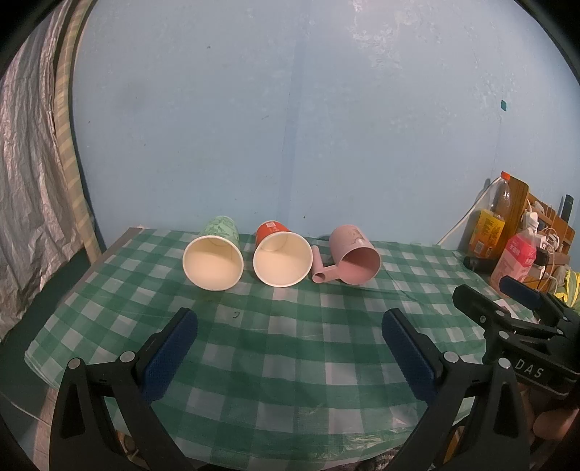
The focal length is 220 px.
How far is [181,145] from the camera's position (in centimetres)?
37.0

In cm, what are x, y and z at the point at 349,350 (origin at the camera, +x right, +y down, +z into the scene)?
(7.5, 13.1, 24.4)

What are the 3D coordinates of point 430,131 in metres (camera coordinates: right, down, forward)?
(0.306, -0.243, 0.362)

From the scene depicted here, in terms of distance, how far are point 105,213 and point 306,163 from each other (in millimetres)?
511

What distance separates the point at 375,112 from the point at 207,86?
32.1 cm

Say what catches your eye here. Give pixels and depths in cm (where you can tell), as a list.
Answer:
- silver curtain (25,181)
- table (122,244): 37.1 cm

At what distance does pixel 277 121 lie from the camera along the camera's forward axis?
361 millimetres

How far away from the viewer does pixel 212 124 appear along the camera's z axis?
355 millimetres

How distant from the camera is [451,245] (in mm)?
510

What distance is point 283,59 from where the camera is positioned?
29.8cm

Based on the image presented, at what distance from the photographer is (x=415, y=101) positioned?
33.1cm

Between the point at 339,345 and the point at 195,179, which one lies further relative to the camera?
the point at 195,179

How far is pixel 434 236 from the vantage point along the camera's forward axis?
19.53 inches

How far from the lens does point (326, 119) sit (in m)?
0.360

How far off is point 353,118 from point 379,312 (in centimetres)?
34.4

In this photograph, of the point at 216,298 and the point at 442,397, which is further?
the point at 216,298

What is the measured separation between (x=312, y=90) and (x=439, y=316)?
1.482 ft

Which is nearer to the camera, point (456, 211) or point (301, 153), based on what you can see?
point (301, 153)
